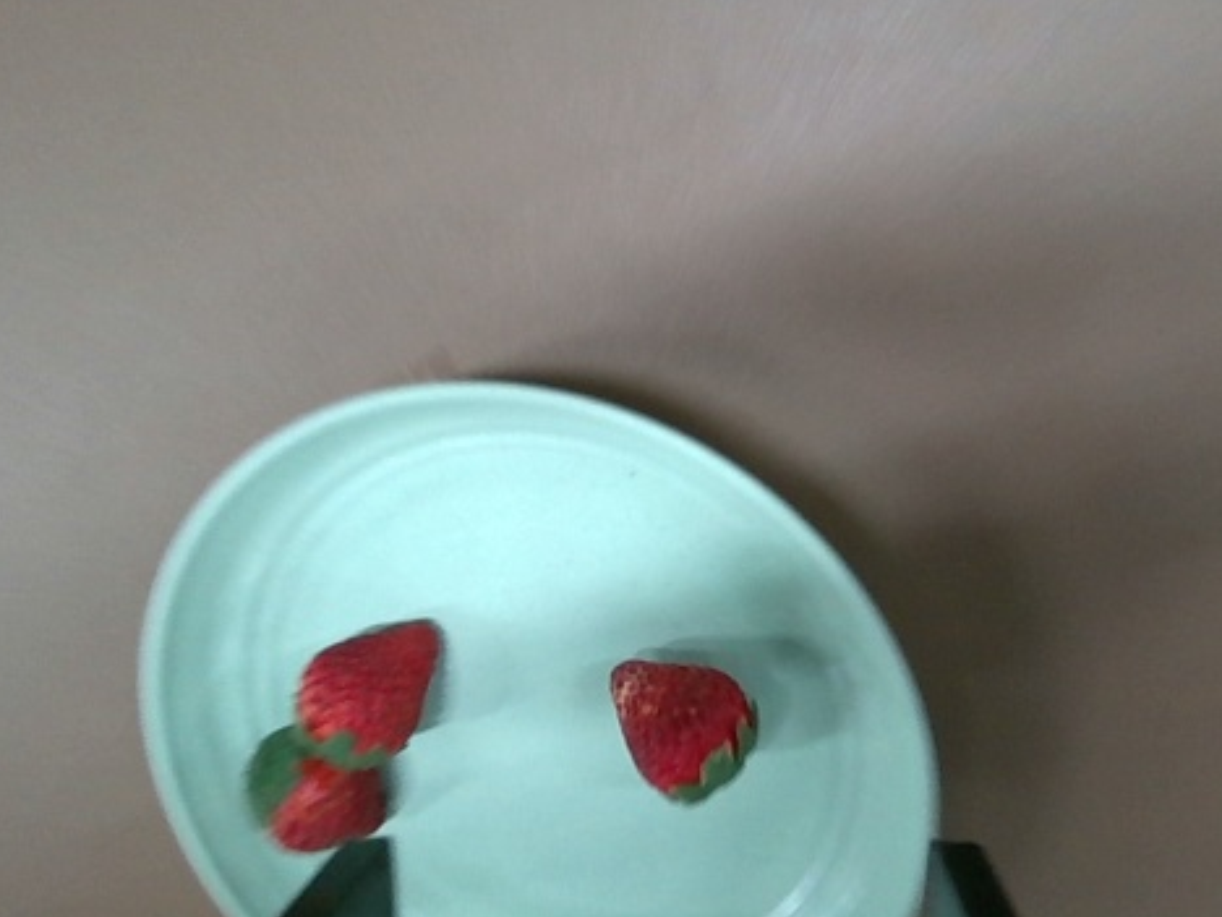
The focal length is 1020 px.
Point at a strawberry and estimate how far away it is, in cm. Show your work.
Position in the image: (688, 719)
Opposite edges: (684, 664), (684, 800)
Apparent size = 800 - 664 = 136 px
Actual size ≈ 3.0 cm
Depth = focal length × actual size / apparent size = 1020 × 3.0 / 136 = 22.5 cm
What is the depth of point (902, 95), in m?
0.208
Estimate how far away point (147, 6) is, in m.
0.229
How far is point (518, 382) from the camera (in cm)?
24.1
